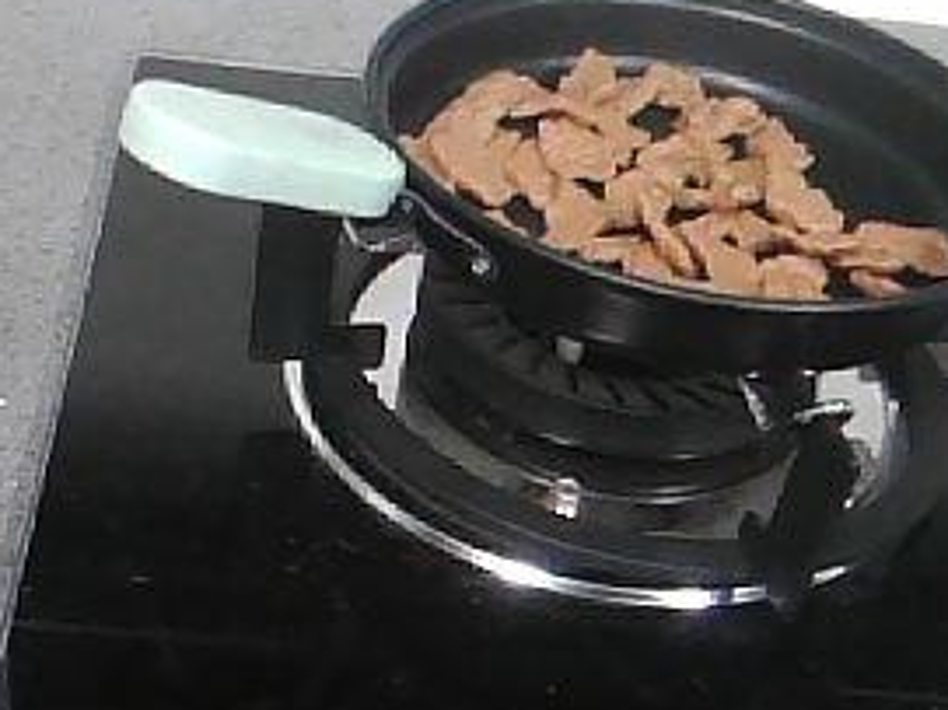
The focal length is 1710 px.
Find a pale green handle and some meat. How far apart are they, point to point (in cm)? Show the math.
Pale green handle: pixel (218, 141), depth ≈ 32.2 cm
Meat: pixel (659, 176), depth ≈ 42.8 cm
Gap across the image ≈ 10.5 cm
Depth gap = 42.8 - 32.2 = 10.6 cm
Straight-line distance = √(gap across the image² + depth gap²) = √(10.5² + 10.6²) = 14.9 cm
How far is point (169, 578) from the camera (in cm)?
40.7
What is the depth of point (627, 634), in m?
0.407
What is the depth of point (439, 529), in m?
0.416
